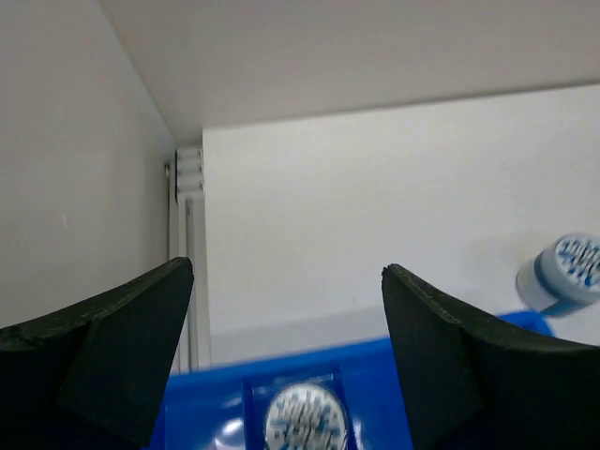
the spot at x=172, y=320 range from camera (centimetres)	13.0
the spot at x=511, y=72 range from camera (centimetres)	52.5
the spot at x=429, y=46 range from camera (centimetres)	46.5
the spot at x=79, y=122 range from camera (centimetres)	28.5
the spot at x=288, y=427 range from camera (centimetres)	27.0
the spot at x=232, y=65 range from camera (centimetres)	44.4
